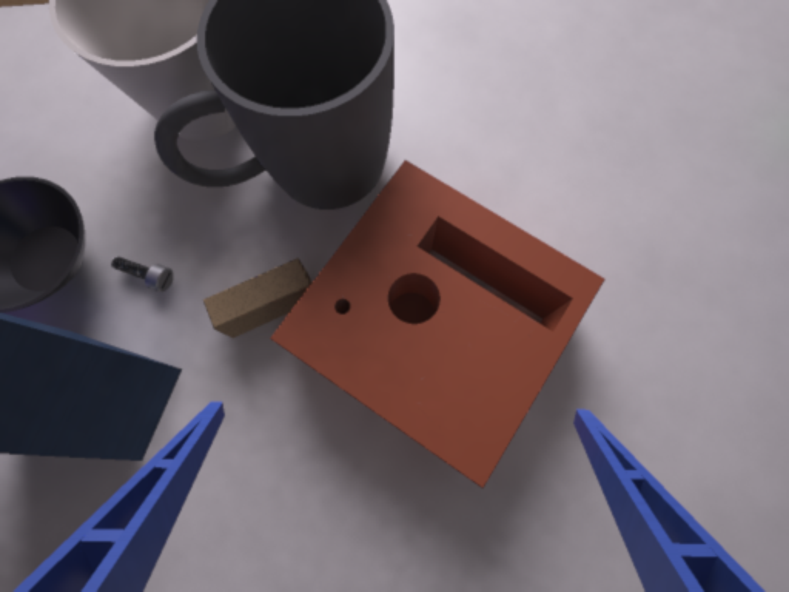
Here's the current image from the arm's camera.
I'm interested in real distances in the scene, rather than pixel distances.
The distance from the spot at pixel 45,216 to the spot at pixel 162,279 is 8.8 centimeters.
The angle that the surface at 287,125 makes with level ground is 90°.
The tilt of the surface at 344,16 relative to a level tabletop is 89°.
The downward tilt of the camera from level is 75°.
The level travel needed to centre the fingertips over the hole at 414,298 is 5.5 centimeters.
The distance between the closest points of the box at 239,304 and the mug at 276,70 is 3.8 centimeters.
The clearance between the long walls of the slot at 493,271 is 2.0 centimeters.
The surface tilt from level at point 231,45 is 90°.
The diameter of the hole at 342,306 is 0.8 centimeters.
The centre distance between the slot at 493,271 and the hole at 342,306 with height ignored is 7.6 centimeters.
